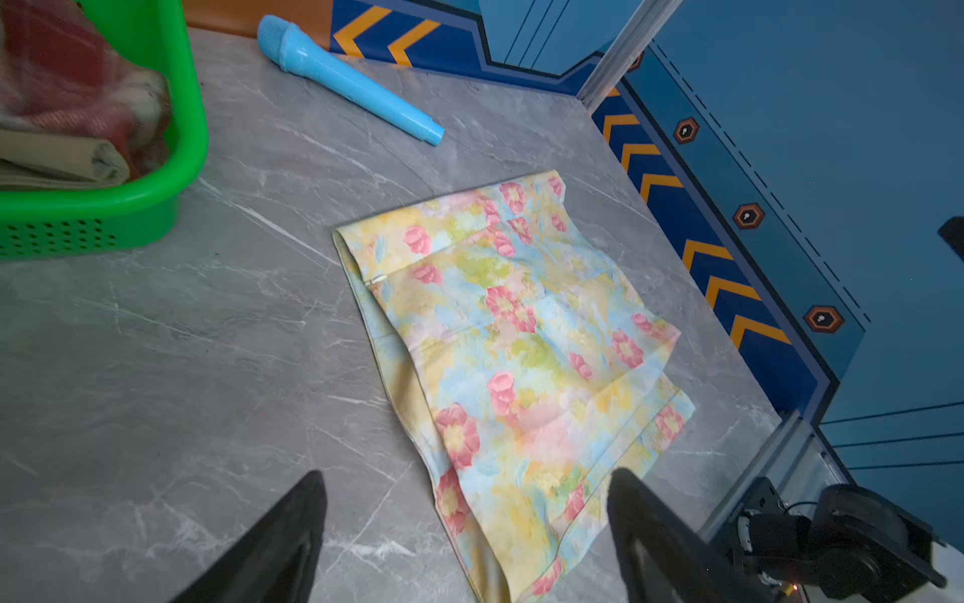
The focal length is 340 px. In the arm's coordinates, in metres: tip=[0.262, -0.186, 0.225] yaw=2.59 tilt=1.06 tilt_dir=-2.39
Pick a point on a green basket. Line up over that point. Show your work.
Green basket: at (118, 229)
Going straight down, the gripper lands at: (347, 503)
Gap right in the picture ~ -0.187 m
Gap up in the picture ~ 0.156 m
Picture right, in the arm's axes = (cos(yaw), sin(yaw)) = (cos(2.59), sin(2.59)) = (-0.852, 0.524)
Picture up, in the arm's axes = (-sin(yaw), cos(yaw)) = (-0.524, -0.852)
Move = gap right * picture right + gap up * picture up = -0.187 * (-0.852, 0.524) + 0.156 * (-0.524, -0.852) = (0.078, -0.231) m
Target = tip + move = (0.262, -0.186) + (0.078, -0.231) = (0.340, -0.417) m
Length of the move = sqrt(0.078**2 + (-0.231)**2) = 0.244 m
Already lined up (within 0.02 m)? 0.244 >= 0.02, so no
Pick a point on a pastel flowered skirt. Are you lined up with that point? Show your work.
Pastel flowered skirt: at (523, 348)
Going straight down, the gripper lands at: (347, 503)
Gap right in the picture ~ 0.159 m
Gap up in the picture ~ 0.137 m
Picture right, in the arm's axes = (cos(yaw), sin(yaw)) = (cos(2.59), sin(2.59)) = (-0.852, 0.524)
Picture up, in the arm's axes = (-sin(yaw), cos(yaw)) = (-0.524, -0.852)
Move = gap right * picture right + gap up * picture up = 0.159 * (-0.852, 0.524) + 0.137 * (-0.524, -0.852) = (-0.207, -0.033) m
Target = tip + move = (0.262, -0.186) + (-0.207, -0.033) = (0.055, -0.219) m
Length of the move = sqrt((-0.207)**2 + (-0.033)**2) = 0.210 m
Lined up (within 0.02 m)? 0.210 >= 0.02, so no
